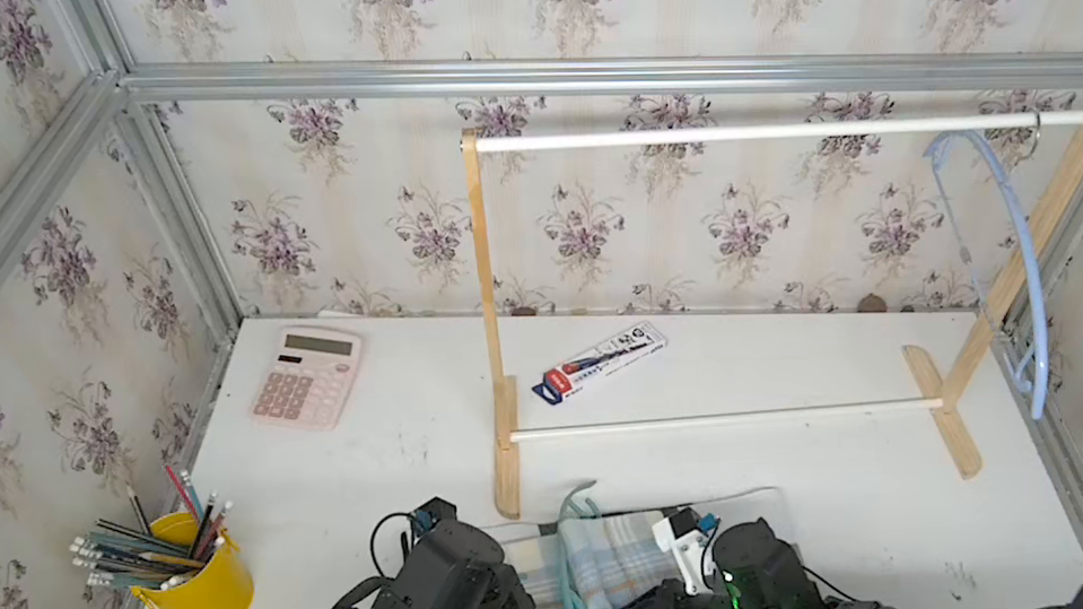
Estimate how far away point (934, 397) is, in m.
1.120
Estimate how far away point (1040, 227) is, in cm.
86.9
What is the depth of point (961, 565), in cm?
97.7
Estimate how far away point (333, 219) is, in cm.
115.1
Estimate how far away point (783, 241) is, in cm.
118.7
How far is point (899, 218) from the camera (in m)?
1.166
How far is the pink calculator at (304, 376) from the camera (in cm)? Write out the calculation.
Edges: (298, 423), (310, 329)
True size ≈ 13.5 cm
Size in pixels = √((310 − 298)² + (423 − 329)²) = 95 px
Focal length ≈ 830 px
Depth = focal length × true size / size in pixels = 830 × 13.5 / 95 = 117.9 cm
